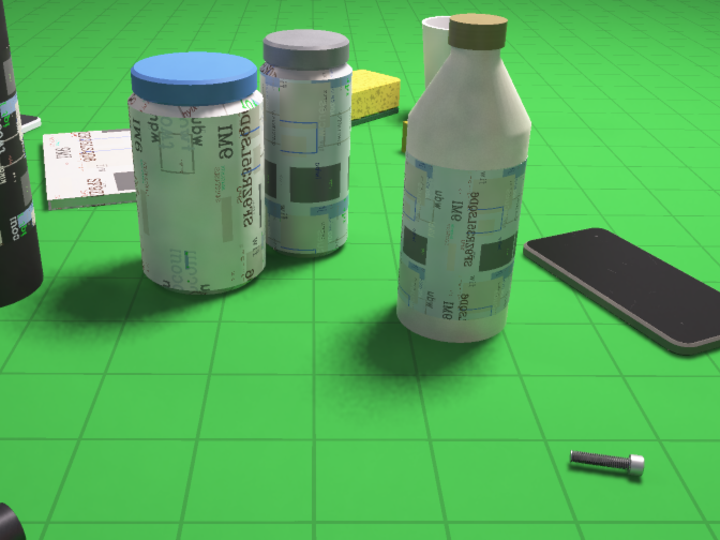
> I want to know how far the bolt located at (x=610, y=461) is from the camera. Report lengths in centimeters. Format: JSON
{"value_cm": 40.0}
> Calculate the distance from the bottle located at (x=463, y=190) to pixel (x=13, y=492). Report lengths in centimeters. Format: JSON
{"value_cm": 26.4}
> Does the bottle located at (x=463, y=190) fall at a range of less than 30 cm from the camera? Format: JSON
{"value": false}
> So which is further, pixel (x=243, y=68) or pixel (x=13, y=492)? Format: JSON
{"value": "pixel (x=243, y=68)"}
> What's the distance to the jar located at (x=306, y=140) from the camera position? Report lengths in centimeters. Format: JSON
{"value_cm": 55.0}
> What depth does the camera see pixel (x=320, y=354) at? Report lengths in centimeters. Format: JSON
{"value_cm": 48.4}
